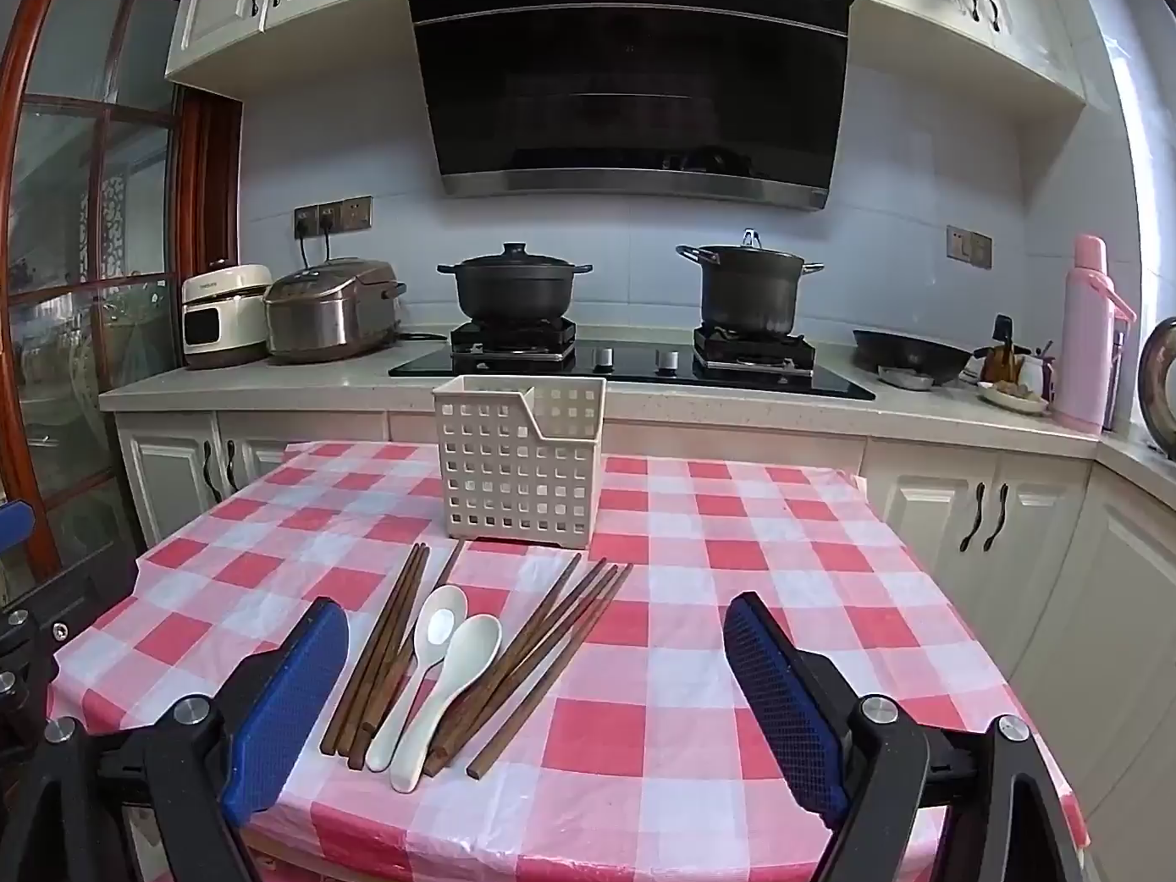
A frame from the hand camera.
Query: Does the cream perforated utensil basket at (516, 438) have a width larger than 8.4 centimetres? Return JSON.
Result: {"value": true}
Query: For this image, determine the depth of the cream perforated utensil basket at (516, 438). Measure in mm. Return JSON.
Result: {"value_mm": 456}
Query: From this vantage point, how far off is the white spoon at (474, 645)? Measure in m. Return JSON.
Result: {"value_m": 0.336}
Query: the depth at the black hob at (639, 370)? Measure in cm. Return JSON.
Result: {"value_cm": 82.8}
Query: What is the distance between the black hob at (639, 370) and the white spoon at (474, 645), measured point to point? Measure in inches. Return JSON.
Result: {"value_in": 23.7}
